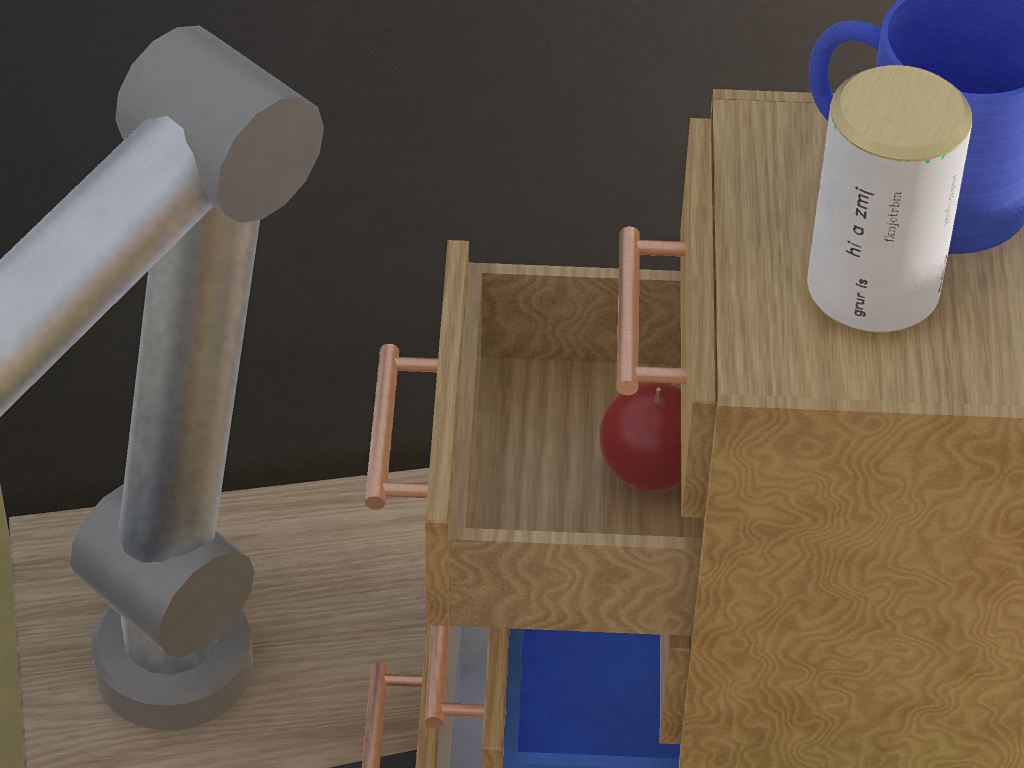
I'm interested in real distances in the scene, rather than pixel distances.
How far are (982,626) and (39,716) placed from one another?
66.9cm

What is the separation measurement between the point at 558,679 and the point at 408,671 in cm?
17.0

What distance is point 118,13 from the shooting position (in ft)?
5.66

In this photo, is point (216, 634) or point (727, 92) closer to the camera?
point (727, 92)

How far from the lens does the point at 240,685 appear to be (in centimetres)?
178.9

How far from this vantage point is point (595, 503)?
4.986 ft

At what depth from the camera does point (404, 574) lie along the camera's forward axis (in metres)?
1.88

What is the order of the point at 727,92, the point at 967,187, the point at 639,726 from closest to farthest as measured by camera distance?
1. the point at 967,187
2. the point at 727,92
3. the point at 639,726

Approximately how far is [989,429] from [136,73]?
52.1cm

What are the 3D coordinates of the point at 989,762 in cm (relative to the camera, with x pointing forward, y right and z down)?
(151.1, 26.4, 20.9)

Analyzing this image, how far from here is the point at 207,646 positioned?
1.77 m

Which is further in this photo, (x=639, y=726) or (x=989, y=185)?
(x=639, y=726)

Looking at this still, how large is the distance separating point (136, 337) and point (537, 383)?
452 millimetres

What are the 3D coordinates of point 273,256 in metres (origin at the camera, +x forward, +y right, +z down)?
(1.900, -0.166, -0.089)

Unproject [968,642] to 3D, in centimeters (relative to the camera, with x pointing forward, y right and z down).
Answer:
(143.4, 23.9, 13.5)

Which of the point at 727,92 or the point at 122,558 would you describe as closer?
the point at 727,92

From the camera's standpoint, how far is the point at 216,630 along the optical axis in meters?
1.74

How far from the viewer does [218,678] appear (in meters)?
1.77

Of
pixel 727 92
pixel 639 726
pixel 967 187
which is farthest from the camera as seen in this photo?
pixel 639 726

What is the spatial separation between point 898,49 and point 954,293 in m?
0.13

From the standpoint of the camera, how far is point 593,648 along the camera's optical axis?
169.6cm

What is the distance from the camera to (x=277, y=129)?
1.50 m

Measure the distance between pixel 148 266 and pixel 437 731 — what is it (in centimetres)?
35.6
